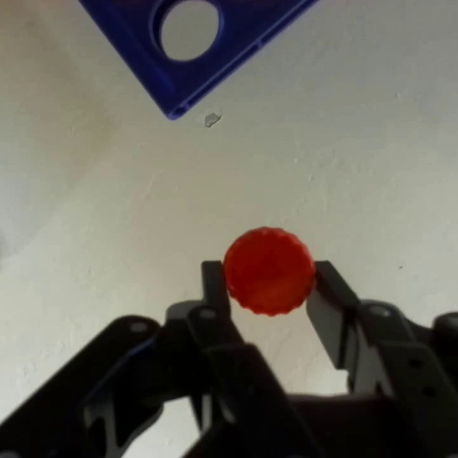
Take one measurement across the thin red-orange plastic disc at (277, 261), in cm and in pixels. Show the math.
Actual size ≈ 2.9 cm
Opposite edges: (238, 302), (299, 240)
Apparent size = sqrt((299 - 238)^2 + (302 - 240)^2) = 87 px
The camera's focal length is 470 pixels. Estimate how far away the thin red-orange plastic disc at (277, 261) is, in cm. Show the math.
Distance = focal length * actual size / apparent size = 470 * 2.9 / 87 = 15.7 cm
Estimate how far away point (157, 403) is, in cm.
12.1
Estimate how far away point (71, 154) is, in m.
0.388
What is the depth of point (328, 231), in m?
0.355
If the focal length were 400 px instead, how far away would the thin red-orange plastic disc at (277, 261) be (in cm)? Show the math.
Distance = focal length * actual size / apparent size = 400 * 2.9 / 87 = 13.3 cm
